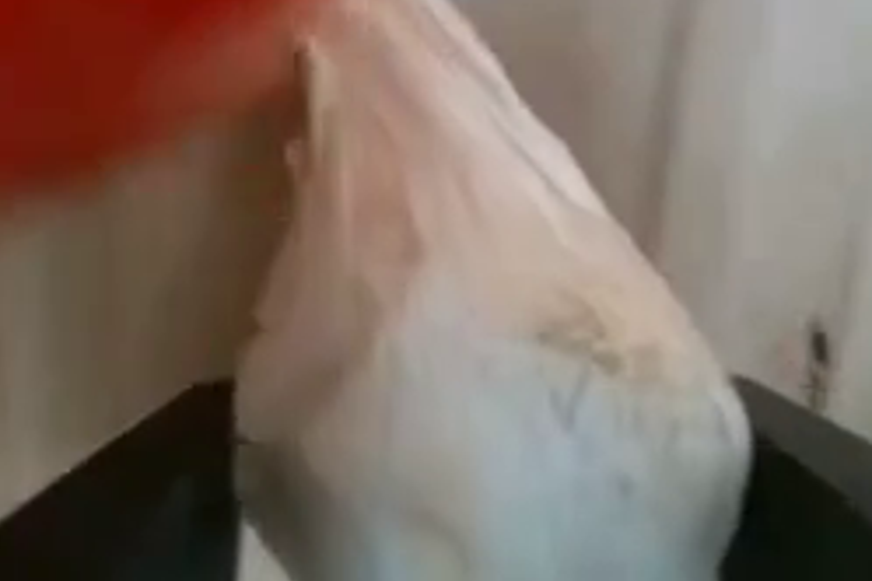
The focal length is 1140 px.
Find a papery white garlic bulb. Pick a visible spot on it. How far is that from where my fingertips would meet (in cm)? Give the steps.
Where the fingertips would meet: at (477, 436), depth ≈ 10.9 cm
Papery white garlic bulb: at (488, 418), depth ≈ 8.4 cm
Forward = object depth - fingertip depth = 8.4 - 10.9 = -2.5 cm
Right of the fingertips ≈ -0.2 cm
Down from the fingertips ≈ -0.6 cm
Straight-line distance = √(forward² + right² + down²) = √((-2.5)² + (-0.2)² + (-0.6)²) = 2.6 cm
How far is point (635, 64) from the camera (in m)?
0.11
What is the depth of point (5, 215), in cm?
10.1
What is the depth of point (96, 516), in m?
0.07
